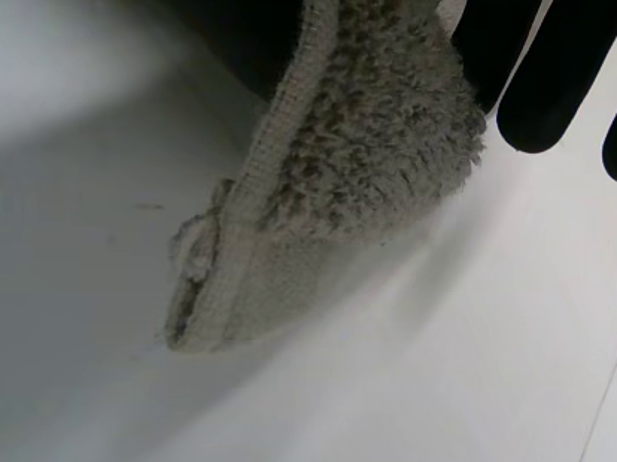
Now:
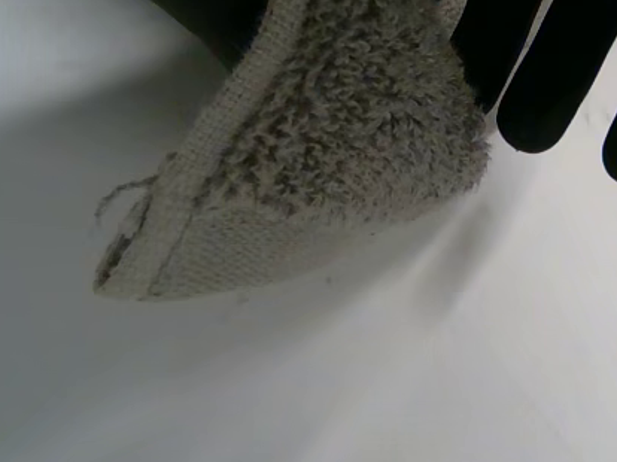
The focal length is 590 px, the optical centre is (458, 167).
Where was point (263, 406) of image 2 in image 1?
[176, 445]
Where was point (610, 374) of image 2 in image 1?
[552, 401]
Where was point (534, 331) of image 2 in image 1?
[473, 359]
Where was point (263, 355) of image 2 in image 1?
[179, 392]
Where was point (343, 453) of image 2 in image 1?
out of view
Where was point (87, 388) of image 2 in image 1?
out of view
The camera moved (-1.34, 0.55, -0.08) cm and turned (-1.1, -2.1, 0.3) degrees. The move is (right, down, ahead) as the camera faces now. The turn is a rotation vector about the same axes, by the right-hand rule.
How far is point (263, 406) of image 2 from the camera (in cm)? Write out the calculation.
In image 1: (176, 445)
Lens distortion: small
With the camera's turn undone = (176, 445) rotated by (1.1, 2.1, -0.3) degrees = (206, 428)
Parallax in x = 206 - 263 = -57 px
Pixels from centre = 206 - 458 = -252 px
Depth = (focal length * move right - pixels from centre * move ahead) / parallax = (590 * (-1.34) - (-252) * (-0.08)) / (-57) = (-790.6 - 20.16) / (-57) = -810.76 / (-57) = 14.2 cm
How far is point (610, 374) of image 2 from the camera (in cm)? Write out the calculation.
In image 1: (552, 401)
Lens distortion: small
With the camera's turn undone = (552, 401) rotated by (1.1, 2.1, -0.3) degrees = (575, 389)
Parallax in x = 575 - 610 = -35 px
Pixels from centre = 575 - 458 = 117 px
Depth = (focal length * move right - pixels from centre * move ahead) / parallax = (590 * (-1.34) - 117 * (-0.08)) / (-35) = (-790.6 - (-9.36)) / (-35) = -781.24 / (-35) = 22.3 cm
